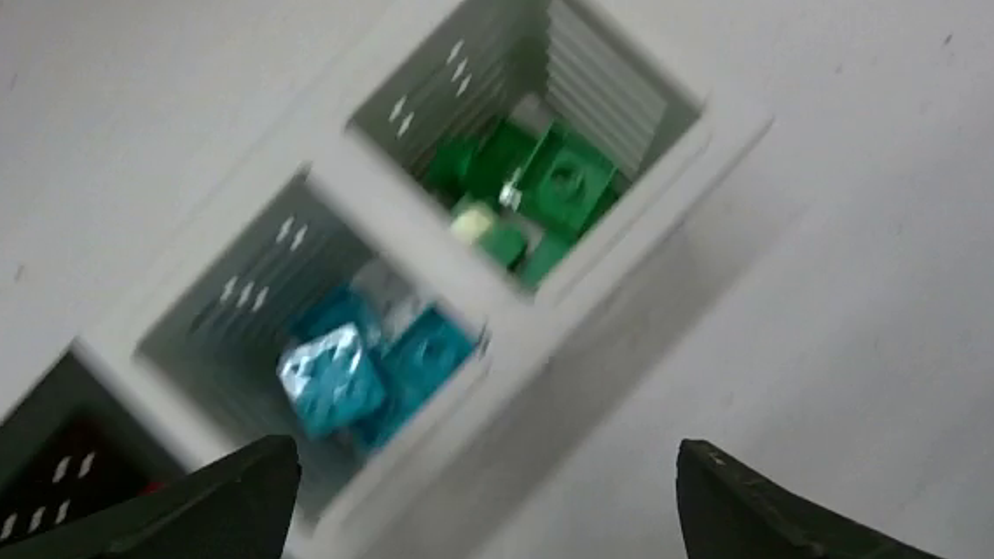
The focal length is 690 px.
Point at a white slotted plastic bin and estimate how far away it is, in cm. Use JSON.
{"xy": [495, 34], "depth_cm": 22.9}
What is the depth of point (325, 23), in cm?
33.2
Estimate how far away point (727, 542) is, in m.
0.12
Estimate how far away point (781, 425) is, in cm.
32.0
